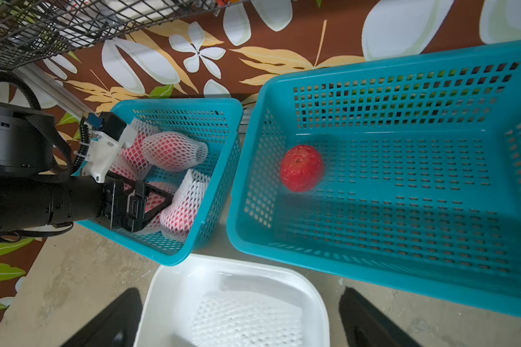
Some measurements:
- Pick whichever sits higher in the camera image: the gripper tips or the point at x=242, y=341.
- The gripper tips.
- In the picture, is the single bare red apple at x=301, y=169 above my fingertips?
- Yes.
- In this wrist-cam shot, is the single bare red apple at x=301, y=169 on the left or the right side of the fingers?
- Right.
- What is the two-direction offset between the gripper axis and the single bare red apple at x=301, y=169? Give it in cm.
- Right by 8.9 centimeters / down by 3.2 centimeters.
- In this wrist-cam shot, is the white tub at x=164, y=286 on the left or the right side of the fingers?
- Left.
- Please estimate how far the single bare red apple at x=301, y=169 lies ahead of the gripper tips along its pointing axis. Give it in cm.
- 21.7 centimeters.
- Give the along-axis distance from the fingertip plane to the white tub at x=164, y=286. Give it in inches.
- 6.3 inches.
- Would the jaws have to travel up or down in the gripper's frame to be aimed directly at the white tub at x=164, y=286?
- Down.
